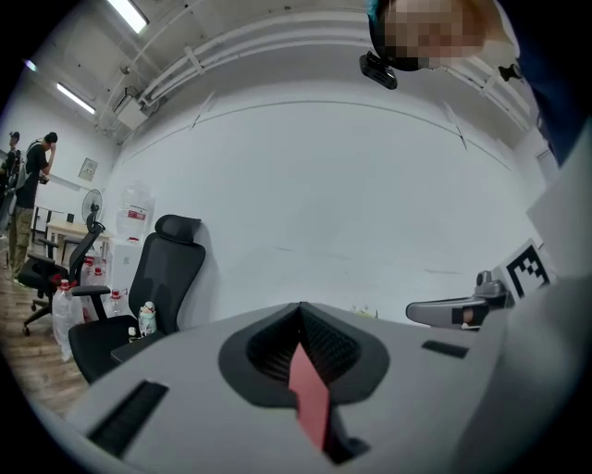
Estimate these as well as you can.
Estimate the camera's range to the spot at pixel <269, 168>. Give it in meters. Around 0.749 metres
depth check: the spot at pixel <331, 110> beyond the spot at pixel <389, 203>? (yes/no) Yes
Has the spot at pixel <385, 130> got more than 0.5 metres of space between it and the camera? (yes/no) Yes
Hey, which is nearer the camera, the spot at pixel <339, 169> or the spot at pixel <193, 130>? The spot at pixel <339, 169>
Can you tell how far the spot at pixel <210, 308> is from the camera (meters)? Around 0.654 metres
What's the spatial distance between the spot at pixel <339, 169> and the spot at pixel <269, 168> (meters)? Around 0.394 metres
So how far is the spot at pixel <385, 130> from the spot at pixel <389, 203> (meters)? Around 0.550 metres
